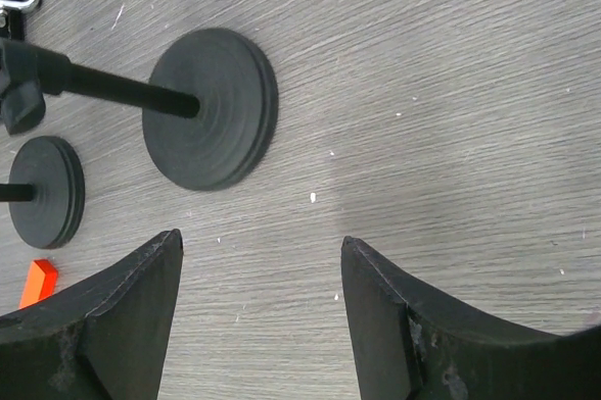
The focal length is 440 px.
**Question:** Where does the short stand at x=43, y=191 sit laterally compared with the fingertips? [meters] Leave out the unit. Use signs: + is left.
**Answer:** +0.203

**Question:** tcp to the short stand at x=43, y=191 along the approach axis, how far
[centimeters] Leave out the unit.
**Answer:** 17.9

